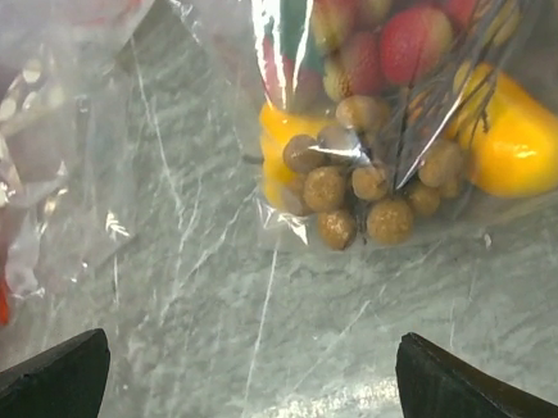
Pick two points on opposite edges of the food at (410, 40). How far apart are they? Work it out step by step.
True size ~ 3.5 cm
Opposite edges: (392, 17), (432, 68)
Size in the image = sqrt((432 - 392)**2 + (68 - 17)**2) = 65 px
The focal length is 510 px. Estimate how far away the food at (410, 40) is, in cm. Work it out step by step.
Distance = focal length * true size / size in the image = 510 * 3.5 / 65 = 27.5 cm
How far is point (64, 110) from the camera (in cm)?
56.6
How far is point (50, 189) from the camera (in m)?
0.538
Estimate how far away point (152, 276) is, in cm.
47.4
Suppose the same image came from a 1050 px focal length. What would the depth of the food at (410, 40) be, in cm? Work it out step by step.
Distance = focal length * true size / size in the image = 1050 * 3.5 / 65 = 56.5 cm
